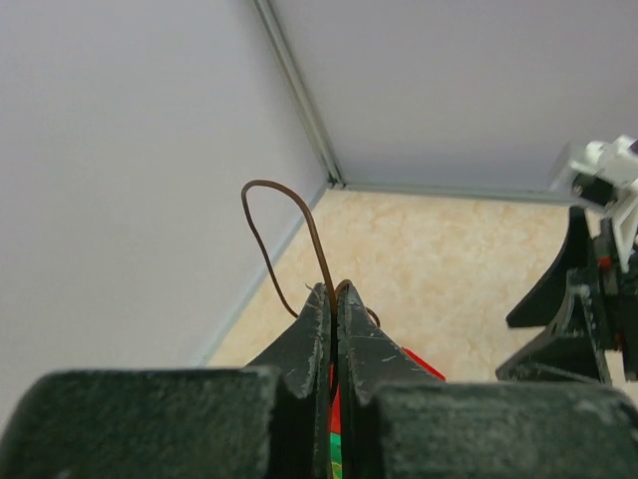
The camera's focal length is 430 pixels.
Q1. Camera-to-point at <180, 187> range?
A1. 68.6 cm.

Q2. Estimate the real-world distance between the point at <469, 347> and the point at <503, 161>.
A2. 37.0 cm.

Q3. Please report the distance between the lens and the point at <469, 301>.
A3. 62.8 cm.

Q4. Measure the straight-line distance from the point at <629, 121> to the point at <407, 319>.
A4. 44.2 cm.

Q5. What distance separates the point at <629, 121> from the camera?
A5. 61.4 cm.

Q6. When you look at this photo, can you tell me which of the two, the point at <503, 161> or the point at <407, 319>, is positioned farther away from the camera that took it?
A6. The point at <503, 161>.

